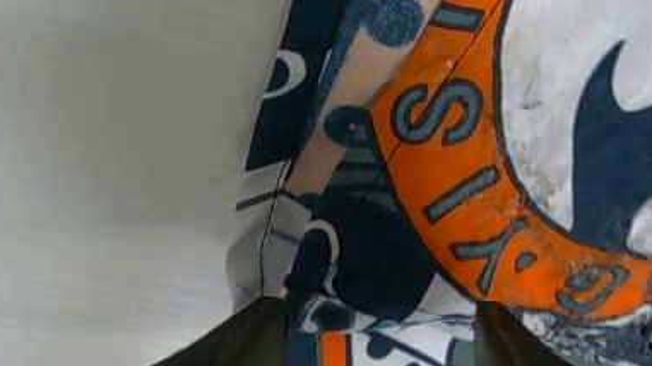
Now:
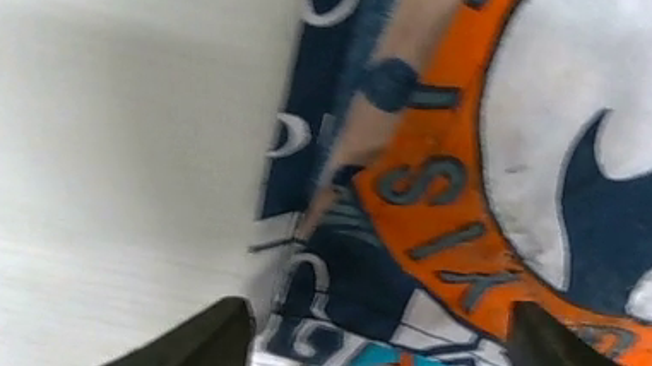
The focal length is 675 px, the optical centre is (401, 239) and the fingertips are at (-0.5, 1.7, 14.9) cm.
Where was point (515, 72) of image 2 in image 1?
[539, 0]
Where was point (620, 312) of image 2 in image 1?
[621, 246]
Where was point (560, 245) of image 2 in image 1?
[569, 185]
